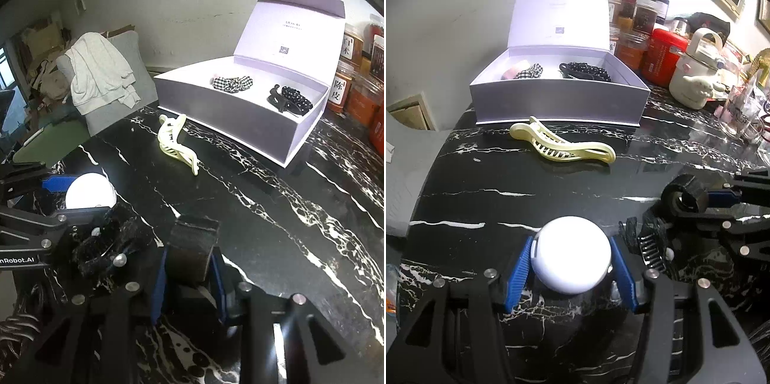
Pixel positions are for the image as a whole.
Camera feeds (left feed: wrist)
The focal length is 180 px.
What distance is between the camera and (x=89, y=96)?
24.96 inches

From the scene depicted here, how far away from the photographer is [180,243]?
102 millimetres

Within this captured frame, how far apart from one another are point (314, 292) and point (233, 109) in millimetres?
194

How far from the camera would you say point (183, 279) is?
0.111m

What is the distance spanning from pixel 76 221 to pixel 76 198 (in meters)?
0.036

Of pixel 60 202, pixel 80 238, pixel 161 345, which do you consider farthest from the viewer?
pixel 60 202

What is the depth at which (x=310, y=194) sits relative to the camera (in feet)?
0.519

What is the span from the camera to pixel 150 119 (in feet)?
0.871

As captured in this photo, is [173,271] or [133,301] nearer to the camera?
[133,301]

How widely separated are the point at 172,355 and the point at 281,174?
0.633 ft

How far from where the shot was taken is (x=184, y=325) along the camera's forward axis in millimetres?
103

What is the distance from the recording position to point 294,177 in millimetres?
173

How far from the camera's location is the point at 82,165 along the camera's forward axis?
8.63 inches

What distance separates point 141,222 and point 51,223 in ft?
0.265

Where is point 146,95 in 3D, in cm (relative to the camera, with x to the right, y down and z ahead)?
(-22.8, -50.3, 82.5)

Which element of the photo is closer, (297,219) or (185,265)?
(185,265)

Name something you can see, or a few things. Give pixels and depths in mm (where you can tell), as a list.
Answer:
- black fuzzy hair clip [109, 245]: 120 mm
- grey chair [146, 82]: 809 mm
- black ring-shaped band [193, 246]

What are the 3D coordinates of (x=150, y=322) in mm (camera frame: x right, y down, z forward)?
(-17, 53, 59)
